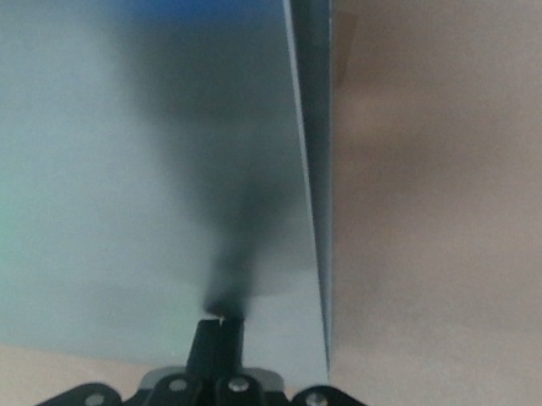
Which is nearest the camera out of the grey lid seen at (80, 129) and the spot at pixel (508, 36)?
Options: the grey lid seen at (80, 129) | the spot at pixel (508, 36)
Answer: the grey lid seen at (80, 129)
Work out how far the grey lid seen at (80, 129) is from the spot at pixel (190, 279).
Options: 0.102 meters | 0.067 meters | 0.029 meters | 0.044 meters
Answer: 0.067 meters
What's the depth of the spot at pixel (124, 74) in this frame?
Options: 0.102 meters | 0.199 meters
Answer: 0.102 meters
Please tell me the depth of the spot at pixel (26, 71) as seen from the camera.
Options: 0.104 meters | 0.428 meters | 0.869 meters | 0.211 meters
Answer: 0.104 meters
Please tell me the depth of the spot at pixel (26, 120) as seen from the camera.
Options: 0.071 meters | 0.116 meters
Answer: 0.116 meters
